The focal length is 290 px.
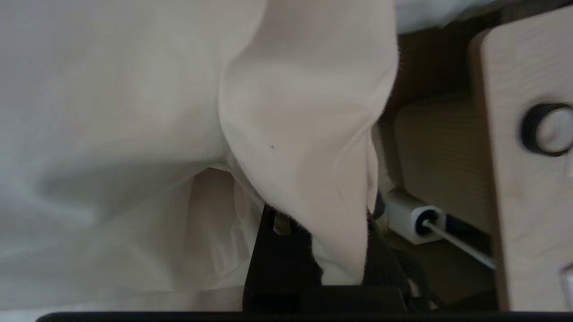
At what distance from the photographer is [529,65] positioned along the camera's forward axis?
0.946 feet

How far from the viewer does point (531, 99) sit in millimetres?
302

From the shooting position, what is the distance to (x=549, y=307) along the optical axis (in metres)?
0.421

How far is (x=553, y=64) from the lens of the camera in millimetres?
290

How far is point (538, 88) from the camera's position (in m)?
0.297

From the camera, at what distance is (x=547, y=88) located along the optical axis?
297 mm

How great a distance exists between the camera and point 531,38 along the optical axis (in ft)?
0.919
